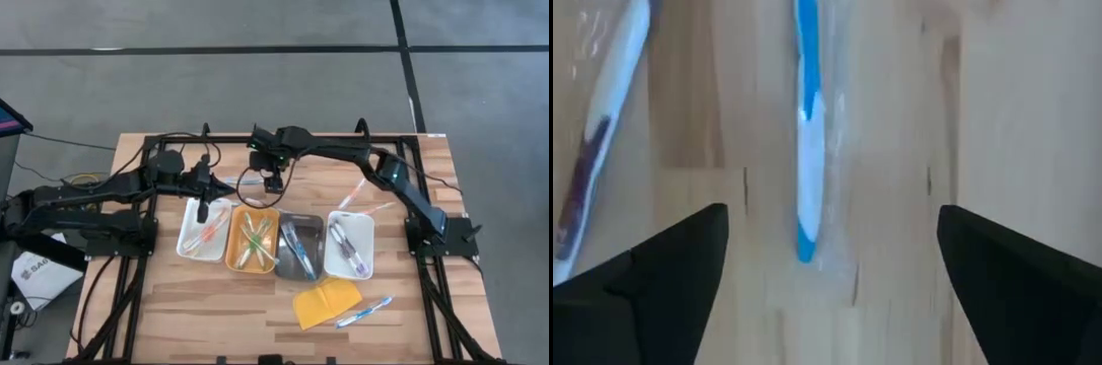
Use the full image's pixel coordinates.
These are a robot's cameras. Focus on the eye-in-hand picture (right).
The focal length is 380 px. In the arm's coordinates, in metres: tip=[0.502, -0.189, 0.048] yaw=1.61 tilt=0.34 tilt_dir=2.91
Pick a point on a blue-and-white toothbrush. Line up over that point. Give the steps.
Blue-and-white toothbrush: pixel (807, 128)
Spot straight below the gripper: (810, 195)
Gap right in the picture ≈ -0.002 m
Gap up in the picture ≈ 0.028 m
Picture right, in the arm's axes = (cos(yaw), sin(yaw)) = (cos(1.61), sin(1.61)) = (-0.039, 0.999)
Picture up, in the arm's axes = (-sin(yaw), cos(yaw)) = (-0.999, -0.039)
Move = gap right × picture right + gap up × picture up = -0.002 × (-0.039, 0.999) + 0.028 × (-0.999, -0.039) = (-0.028, -0.003) m
Goal = tip + move = (0.502, -0.189) + (-0.028, -0.003) = (0.474, -0.192) m
Length of the move = √((-0.028)² + (-0.003)²) = 0.028 m
Already lined up (within 0.02 m)? 0.028 ≥ 0.02, so no
